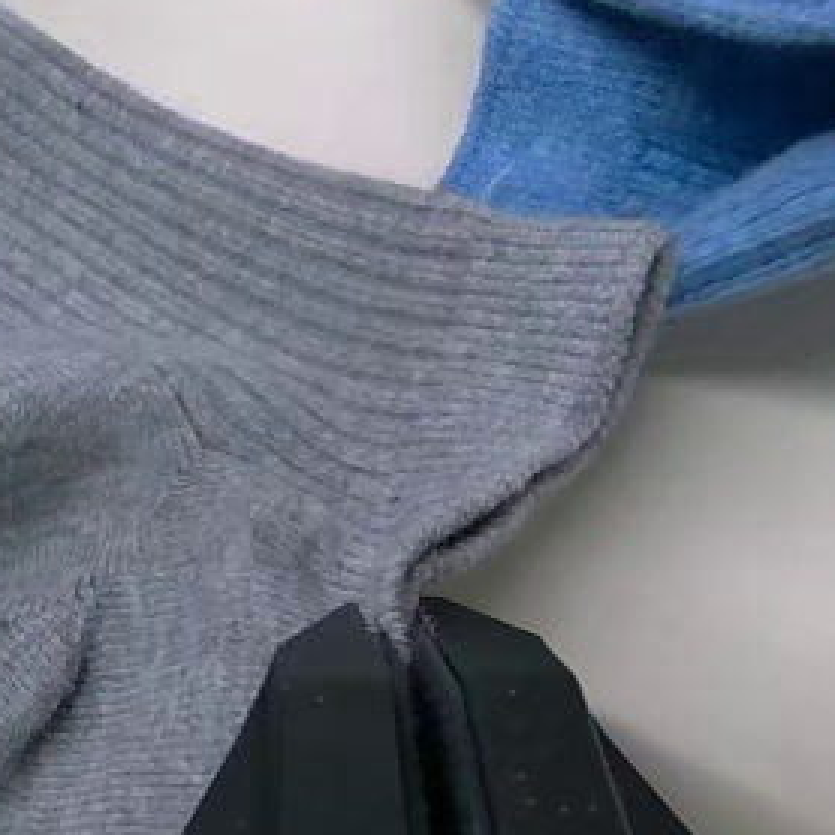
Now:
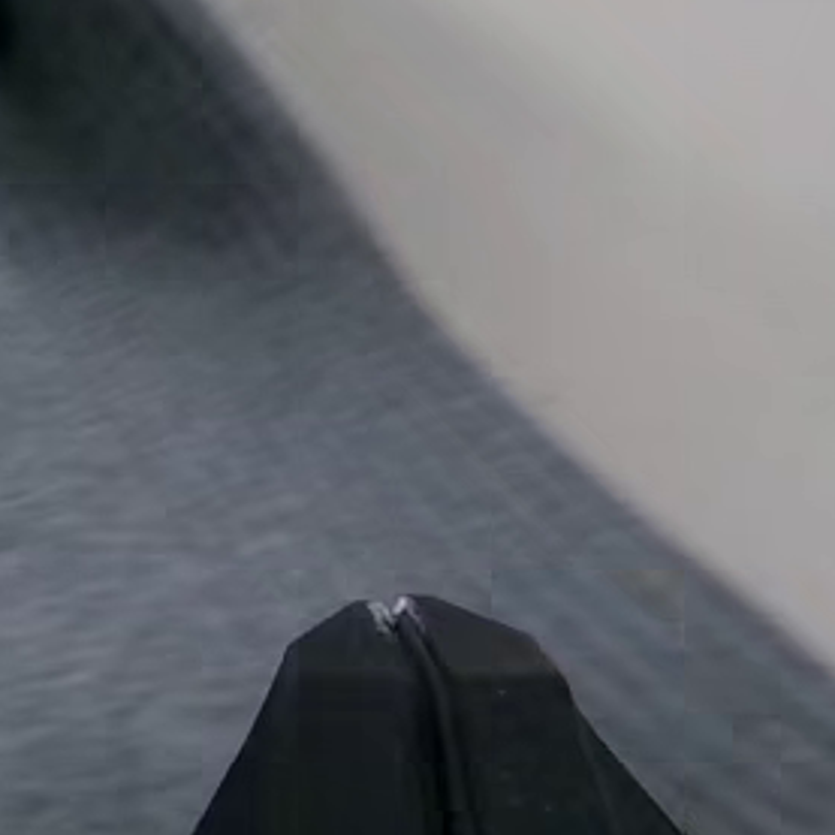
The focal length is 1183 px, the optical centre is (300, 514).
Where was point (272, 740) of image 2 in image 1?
on the gripper
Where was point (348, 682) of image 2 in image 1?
on the gripper
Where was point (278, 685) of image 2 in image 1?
on the gripper
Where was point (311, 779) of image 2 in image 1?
on the gripper
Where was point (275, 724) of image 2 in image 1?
on the gripper
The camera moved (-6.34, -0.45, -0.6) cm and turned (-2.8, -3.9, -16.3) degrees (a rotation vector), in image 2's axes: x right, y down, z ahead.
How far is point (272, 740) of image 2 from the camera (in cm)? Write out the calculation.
Match in image 1: it moves with the camera, so can't triangulate
Depth by eye ≈ 7.3 cm
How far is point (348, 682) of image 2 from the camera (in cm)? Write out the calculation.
Match in image 1: it moves with the camera, so can't triangulate
Depth by eye ≈ 7.6 cm
